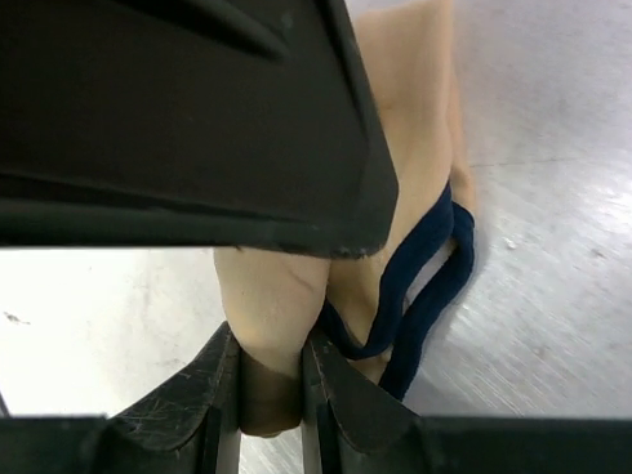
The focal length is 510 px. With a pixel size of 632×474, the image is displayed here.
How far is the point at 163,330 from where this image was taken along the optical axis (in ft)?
0.612

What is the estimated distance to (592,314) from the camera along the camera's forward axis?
0.114 metres

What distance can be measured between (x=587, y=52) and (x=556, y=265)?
4.8 cm

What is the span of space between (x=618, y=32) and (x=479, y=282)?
0.062 meters

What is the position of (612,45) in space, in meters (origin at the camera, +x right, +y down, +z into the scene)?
(0.064, -0.042, 0.118)

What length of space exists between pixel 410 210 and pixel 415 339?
1.27 inches

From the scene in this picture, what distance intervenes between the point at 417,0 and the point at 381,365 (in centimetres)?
9.8

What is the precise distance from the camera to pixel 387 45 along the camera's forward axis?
0.136 metres

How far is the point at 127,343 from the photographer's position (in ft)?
0.647

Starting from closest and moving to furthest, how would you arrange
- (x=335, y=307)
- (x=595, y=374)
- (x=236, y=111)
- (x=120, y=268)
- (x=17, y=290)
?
(x=236, y=111) < (x=595, y=374) < (x=335, y=307) < (x=120, y=268) < (x=17, y=290)

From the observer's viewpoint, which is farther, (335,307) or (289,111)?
(335,307)

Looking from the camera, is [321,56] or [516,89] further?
[516,89]

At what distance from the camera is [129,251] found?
0.200 meters

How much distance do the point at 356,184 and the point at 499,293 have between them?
6.6cm

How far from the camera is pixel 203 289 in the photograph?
177 millimetres

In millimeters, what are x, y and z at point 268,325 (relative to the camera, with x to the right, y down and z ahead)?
(-11, 21, 119)

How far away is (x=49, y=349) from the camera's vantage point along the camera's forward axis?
0.228m

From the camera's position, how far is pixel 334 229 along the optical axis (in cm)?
7.4

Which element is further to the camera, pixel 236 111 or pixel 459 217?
pixel 459 217

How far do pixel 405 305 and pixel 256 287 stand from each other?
0.039 m

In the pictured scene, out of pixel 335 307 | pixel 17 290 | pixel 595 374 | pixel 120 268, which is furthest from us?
pixel 17 290

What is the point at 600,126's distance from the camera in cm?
11.7

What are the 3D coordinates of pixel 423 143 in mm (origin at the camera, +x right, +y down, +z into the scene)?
(26, -22, 126)
